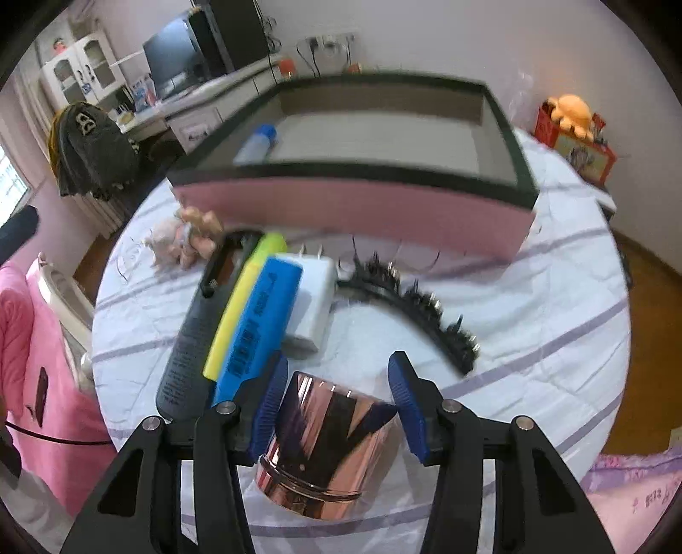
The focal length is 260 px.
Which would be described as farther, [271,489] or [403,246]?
[403,246]

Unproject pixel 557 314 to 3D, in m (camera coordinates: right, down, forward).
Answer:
(0.140, 0.014, 0.123)

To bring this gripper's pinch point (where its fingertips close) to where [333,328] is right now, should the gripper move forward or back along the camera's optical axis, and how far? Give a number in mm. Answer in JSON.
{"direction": "forward", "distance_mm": 20}

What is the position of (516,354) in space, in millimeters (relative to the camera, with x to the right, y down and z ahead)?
(101, 35, 119)

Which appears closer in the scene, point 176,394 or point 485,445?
point 485,445

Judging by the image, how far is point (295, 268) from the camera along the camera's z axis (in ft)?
0.421

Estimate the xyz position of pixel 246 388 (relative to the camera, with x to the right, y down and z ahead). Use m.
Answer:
(-0.033, 0.035, 0.088)

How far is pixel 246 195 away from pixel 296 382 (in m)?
0.144

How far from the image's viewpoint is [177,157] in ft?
3.806

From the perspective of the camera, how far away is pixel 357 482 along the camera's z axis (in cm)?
8.3

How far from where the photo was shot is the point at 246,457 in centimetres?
6.1

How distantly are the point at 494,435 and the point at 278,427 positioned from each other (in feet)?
0.264

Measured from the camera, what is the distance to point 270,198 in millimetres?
176

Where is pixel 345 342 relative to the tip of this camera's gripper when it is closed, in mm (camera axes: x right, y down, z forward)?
(4, -8, 15)

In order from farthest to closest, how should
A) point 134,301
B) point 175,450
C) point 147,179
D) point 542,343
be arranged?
1. point 147,179
2. point 134,301
3. point 542,343
4. point 175,450

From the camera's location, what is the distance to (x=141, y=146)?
91.1cm

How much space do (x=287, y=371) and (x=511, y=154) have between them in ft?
0.674

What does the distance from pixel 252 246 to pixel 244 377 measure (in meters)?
0.099

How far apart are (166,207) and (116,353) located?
17.9 cm

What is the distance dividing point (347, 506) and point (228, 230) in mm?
215

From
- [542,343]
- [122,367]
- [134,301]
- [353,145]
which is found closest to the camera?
[542,343]

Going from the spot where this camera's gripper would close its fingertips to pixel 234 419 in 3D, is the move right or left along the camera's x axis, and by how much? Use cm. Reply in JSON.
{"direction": "left", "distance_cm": 3.3}

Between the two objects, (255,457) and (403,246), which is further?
(403,246)

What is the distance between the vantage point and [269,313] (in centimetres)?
12.4

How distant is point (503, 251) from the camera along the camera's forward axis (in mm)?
146

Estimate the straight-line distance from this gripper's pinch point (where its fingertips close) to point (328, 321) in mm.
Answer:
31

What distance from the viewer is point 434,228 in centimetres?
15.4
